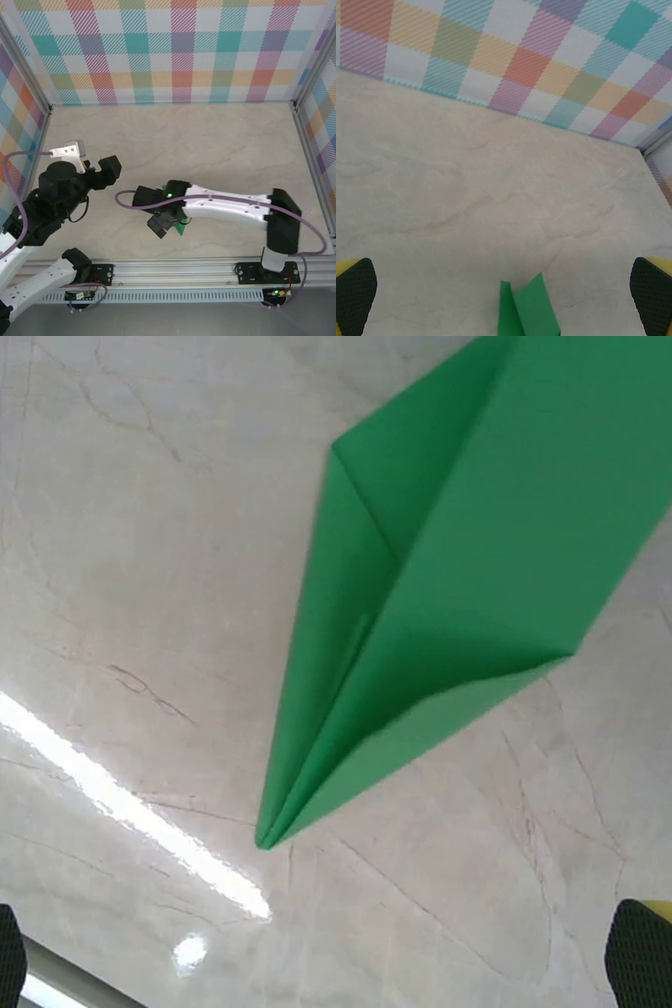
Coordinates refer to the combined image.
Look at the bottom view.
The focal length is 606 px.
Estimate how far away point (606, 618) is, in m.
0.219
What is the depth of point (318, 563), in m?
0.194
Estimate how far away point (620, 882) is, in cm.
24.9
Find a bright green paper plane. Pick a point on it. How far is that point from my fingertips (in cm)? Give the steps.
Where the fingertips would meet: at (314, 934), depth ≈ 9.3 cm
Bright green paper plane: at (482, 567), depth ≈ 18.5 cm
Forward = object depth − fingertip depth = 18.5 − 9.3 = 9.2 cm
Right of the fingertips ≈ 5.3 cm
Down from the fingertips ≈ -7.8 cm
Straight-line distance = √(forward² + right² + down²) = √(9.2² + 5.3² + (-7.8)²) = 13.2 cm
